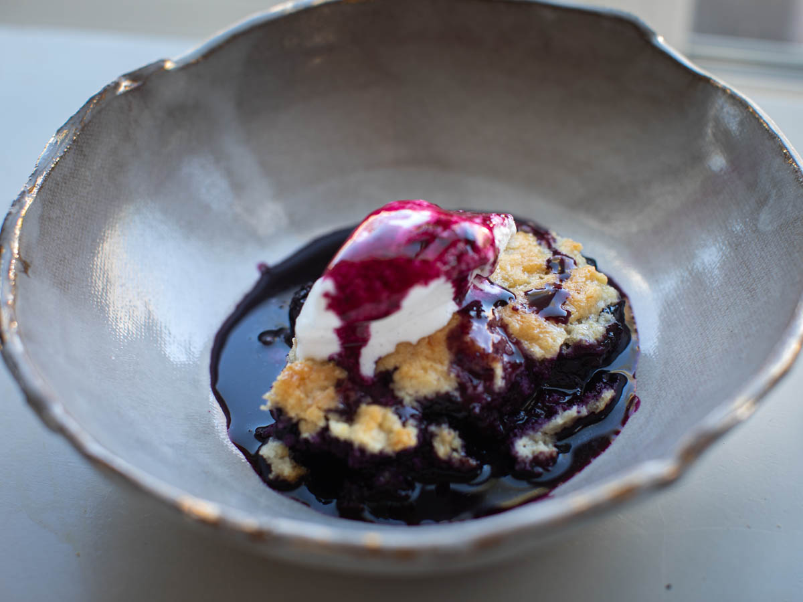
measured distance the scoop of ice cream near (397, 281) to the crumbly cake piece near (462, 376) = 2.7 centimeters
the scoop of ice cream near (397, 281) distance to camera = 24.7 centimeters
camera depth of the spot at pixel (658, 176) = 31.4 centimeters
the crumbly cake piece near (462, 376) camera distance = 25.1 centimeters
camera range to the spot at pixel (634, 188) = 32.0 centimeters
